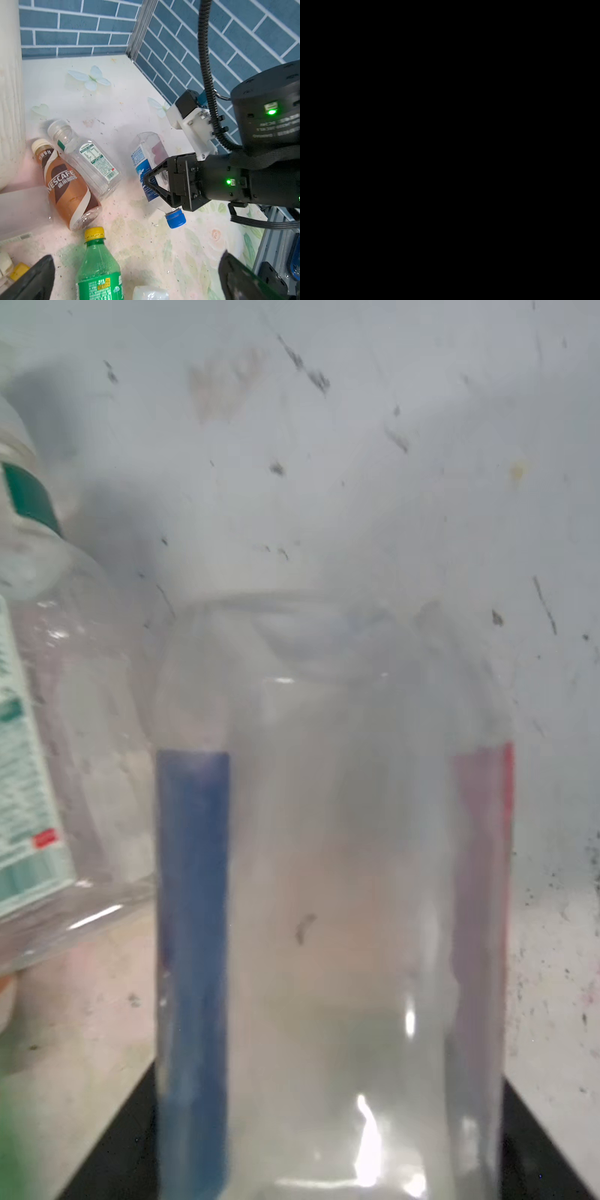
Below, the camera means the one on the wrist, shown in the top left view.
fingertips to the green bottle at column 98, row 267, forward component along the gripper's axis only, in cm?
~8.1 centimeters
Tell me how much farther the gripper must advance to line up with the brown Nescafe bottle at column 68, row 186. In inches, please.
~6.0 inches
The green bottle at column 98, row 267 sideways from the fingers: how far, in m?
0.048 meters to the left
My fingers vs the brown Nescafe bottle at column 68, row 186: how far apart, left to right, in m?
0.098 meters to the left
